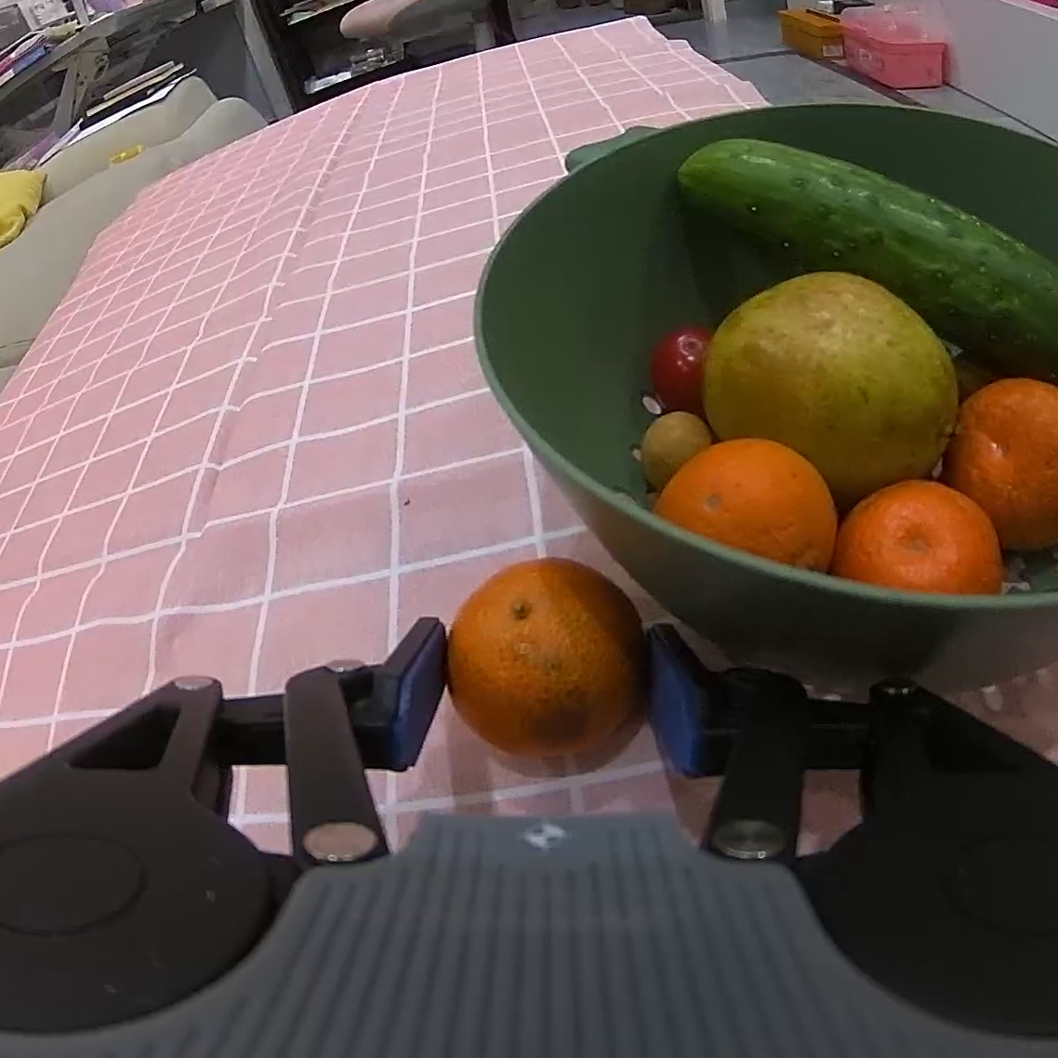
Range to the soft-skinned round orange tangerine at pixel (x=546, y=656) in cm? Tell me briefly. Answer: 12.4 cm from the camera.
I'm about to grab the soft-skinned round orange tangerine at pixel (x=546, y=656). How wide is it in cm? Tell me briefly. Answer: Something like 3.8 cm.
